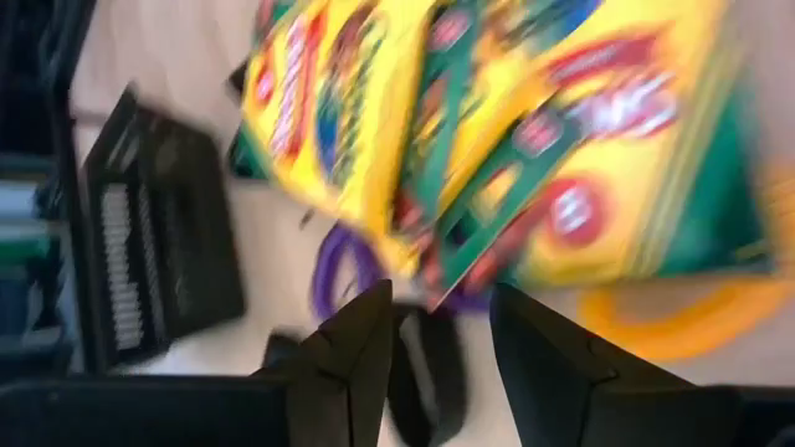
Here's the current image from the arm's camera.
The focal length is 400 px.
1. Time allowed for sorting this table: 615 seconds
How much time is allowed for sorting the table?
615 seconds
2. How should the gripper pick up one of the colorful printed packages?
Grip it gently by its edges so that it doesn't get crushed.
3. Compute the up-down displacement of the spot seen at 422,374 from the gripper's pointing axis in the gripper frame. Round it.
down 4 cm
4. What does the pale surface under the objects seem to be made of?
Wood or wood-look laminate
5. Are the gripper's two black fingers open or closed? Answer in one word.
Open
